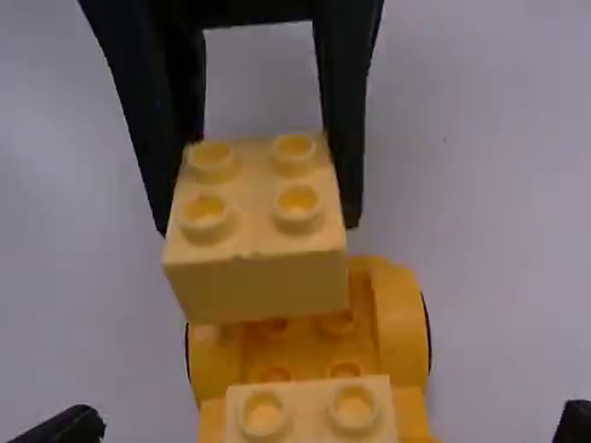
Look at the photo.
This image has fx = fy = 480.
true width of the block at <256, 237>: 3.2 centimetres
